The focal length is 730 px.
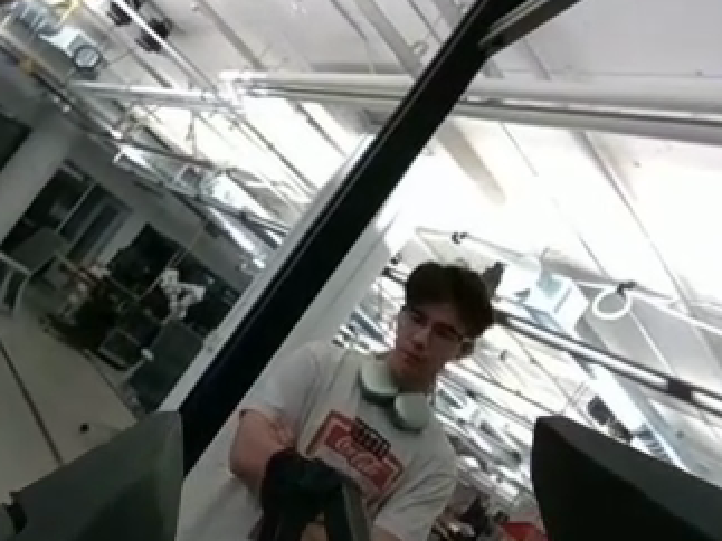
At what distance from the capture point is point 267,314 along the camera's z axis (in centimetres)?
63.5

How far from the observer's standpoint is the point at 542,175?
4362mm

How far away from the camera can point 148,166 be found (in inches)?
206.79

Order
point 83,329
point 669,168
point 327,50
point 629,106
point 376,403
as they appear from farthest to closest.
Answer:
point 83,329 → point 327,50 → point 669,168 → point 629,106 → point 376,403

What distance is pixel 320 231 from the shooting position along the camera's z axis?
649mm

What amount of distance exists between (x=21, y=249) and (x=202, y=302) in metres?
1.333

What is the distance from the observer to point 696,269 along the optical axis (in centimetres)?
418.1

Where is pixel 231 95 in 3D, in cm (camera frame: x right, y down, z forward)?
(-94.5, -125.7, 522.7)

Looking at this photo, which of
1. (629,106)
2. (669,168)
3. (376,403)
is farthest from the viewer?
(669,168)

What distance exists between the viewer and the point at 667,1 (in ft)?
9.283

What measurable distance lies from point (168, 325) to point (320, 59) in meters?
2.153

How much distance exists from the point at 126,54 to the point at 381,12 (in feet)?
7.750

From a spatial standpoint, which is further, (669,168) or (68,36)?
(68,36)

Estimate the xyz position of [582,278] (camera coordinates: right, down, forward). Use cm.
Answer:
(146.2, 6.0, 499.6)

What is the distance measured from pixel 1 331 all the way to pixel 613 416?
4321 millimetres

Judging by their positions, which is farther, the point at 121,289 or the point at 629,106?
the point at 121,289

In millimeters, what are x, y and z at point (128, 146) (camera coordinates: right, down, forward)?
(-1708, -906, 5221)

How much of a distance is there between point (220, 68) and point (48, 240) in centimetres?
173.5

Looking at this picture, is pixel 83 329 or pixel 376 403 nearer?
pixel 376 403

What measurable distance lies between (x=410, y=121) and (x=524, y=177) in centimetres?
393.3

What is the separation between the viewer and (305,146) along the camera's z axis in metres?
5.243

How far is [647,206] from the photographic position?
157.63 inches

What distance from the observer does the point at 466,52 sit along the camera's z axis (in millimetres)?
702
